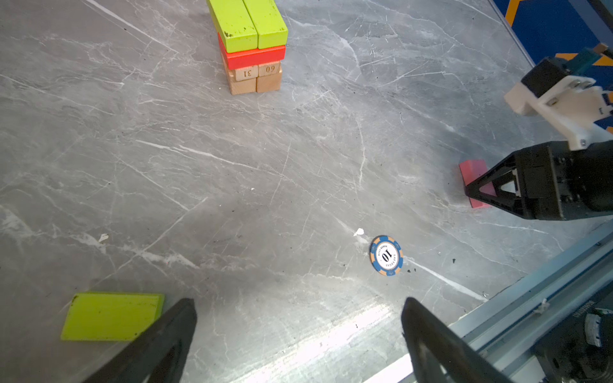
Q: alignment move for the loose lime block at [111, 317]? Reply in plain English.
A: Roughly 0.144 m to the left and 0.072 m down.
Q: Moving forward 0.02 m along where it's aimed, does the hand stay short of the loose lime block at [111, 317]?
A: Yes
